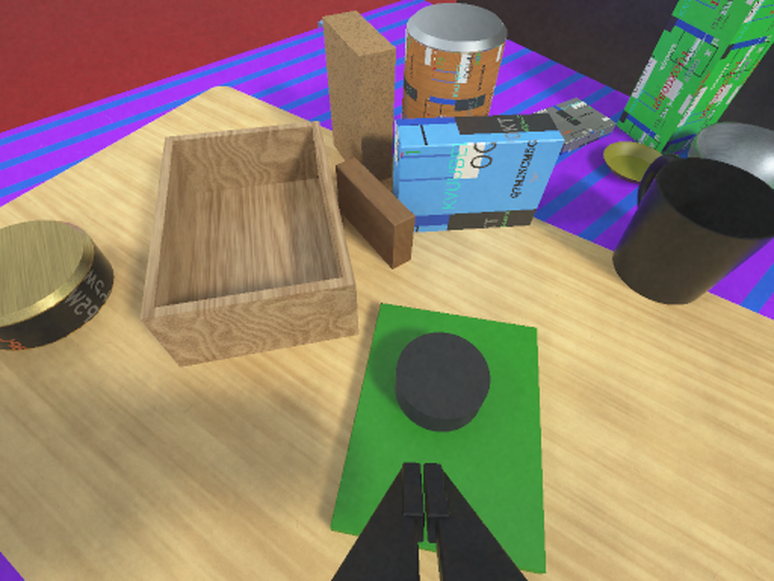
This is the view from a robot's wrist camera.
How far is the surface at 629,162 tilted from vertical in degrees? 89
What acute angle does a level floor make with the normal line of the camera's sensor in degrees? 54
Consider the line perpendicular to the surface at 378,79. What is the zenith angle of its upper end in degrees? 90
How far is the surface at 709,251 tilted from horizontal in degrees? 87
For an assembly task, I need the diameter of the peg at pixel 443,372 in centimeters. 5
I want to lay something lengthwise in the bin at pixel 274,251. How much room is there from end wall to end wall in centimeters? 15
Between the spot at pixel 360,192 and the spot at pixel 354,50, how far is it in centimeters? 9
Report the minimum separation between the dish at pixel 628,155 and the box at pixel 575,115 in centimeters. 2
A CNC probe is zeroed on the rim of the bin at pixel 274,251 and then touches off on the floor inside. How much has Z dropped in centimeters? 5
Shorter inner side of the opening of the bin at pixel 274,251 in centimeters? 10
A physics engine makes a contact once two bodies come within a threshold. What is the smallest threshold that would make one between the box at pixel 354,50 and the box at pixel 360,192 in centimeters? 2
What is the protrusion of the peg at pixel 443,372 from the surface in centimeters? 2
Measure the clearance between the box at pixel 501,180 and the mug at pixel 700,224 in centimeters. 6
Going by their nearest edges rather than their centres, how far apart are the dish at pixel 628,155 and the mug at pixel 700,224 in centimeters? 3
